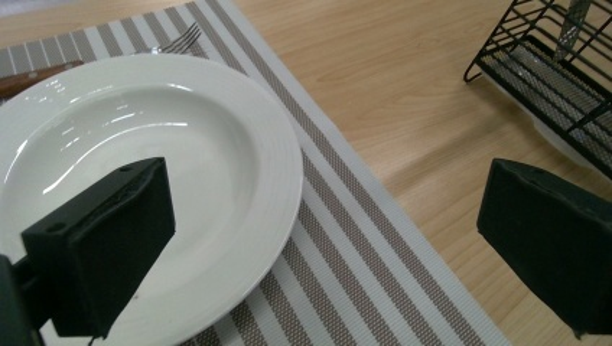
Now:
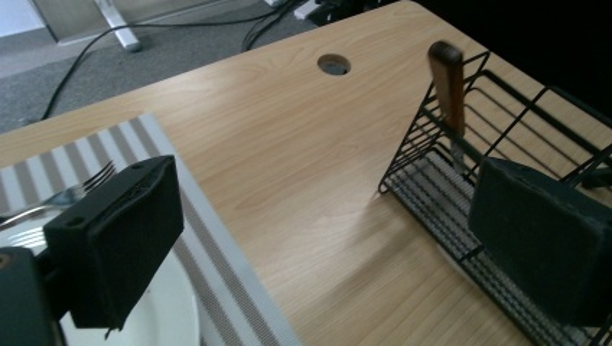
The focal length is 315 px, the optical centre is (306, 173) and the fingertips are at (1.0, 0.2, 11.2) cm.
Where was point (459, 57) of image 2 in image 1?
out of view
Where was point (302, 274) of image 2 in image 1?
[390, 141]
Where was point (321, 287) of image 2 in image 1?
[410, 154]
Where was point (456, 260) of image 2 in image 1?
[561, 133]
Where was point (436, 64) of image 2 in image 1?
out of view
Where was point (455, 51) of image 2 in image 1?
out of view
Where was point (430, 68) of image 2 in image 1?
out of view
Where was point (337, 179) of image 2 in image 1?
[419, 66]
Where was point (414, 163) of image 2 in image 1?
[507, 52]
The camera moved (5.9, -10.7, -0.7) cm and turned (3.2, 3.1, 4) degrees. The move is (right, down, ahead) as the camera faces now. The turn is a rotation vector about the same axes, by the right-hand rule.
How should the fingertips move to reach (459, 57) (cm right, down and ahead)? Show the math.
In image 1: out of view, so can't triangulate
Estimated depth ≈ 14.8 cm
Right of the camera = (x - centre x) × depth / focal length = (459 - 306) × 14.8 / 315 = 7.2 cm
Down from the camera = (y - centre y) × depth / focal length = (57 - 173) × 14.8 / 315 = -5.5 cm
From the fingertips = (right, down, depth) - fingertips = (7.2, -5.5, 14.8) - (1.0, 0.2, 11.2) = (6.2, -5.7, 3.6) cm
Is that point where the fingertips would close? no
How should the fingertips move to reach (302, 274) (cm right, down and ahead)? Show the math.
In image 1: (390, 141)
Lens distortion: small
Without the rotation = (390, 141) rotated by (-3.2, -3.1, -4) degrees = (370, 154)
Shift in y = 154 - 274 = -120 px
Pixels from centre = 154 - 173 = -19 px
Depth = (focal length × move down - pixels from centre × move ahead) / shift = (315 × (-10.7) - (-19) × (-0.7)) / (-120) = (-3370.5 - 13.3) / (-120) = -3383.8 / (-120) = 28.2 cm
Right of the camera = (x - centre x) × depth / focal length = (302 - 306) × 28.2 / 315 = -0.4 cm
Down from the camera = (y - centre y) × depth / focal length = (274 - 173) × 28.2 / 315 = 9.0 cm
From the fingertips = (right, down, depth) - fingertips = (-0.4, 9.0, 28.2) - (1.0, 0.2, 11.2) = (-1.4, 8.8, 17.0) cm
Is that point where the fingertips would close? no
